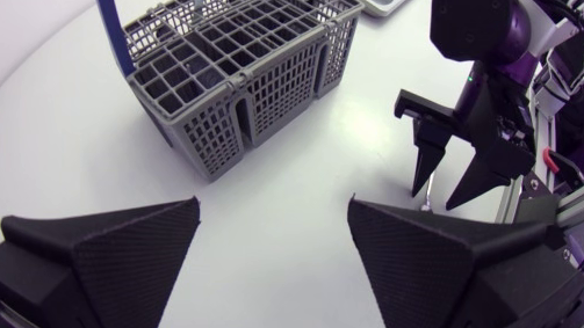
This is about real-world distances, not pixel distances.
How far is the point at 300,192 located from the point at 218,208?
0.082 meters

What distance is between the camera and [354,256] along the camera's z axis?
0.240 m

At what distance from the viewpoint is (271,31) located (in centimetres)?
18.9

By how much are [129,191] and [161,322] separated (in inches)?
5.73

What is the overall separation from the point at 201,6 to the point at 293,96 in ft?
0.422

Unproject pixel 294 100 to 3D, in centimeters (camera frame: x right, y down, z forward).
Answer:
(0.3, -6.5, 26.3)

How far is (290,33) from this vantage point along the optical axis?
194 mm

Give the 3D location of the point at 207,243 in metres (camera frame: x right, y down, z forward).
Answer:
(-0.080, 0.079, 0.236)

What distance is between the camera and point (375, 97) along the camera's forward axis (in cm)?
32.1

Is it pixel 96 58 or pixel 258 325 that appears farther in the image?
pixel 96 58

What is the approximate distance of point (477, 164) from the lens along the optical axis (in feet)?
0.650

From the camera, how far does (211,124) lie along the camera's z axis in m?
0.191

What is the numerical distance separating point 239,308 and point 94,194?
208 mm

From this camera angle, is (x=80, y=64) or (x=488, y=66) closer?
(x=488, y=66)

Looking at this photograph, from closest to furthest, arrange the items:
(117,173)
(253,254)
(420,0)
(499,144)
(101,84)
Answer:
(499,144), (253,254), (117,173), (101,84), (420,0)

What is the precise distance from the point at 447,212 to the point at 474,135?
0.131 meters

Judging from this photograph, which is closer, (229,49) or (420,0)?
(229,49)

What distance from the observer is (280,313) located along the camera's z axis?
0.214 meters

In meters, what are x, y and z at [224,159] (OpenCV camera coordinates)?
(-0.064, -0.004, 0.246)

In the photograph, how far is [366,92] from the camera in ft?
1.061

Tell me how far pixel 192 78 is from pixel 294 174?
14.6cm

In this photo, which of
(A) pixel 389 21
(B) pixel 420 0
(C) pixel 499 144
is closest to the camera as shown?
(C) pixel 499 144

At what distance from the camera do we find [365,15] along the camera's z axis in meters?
0.401
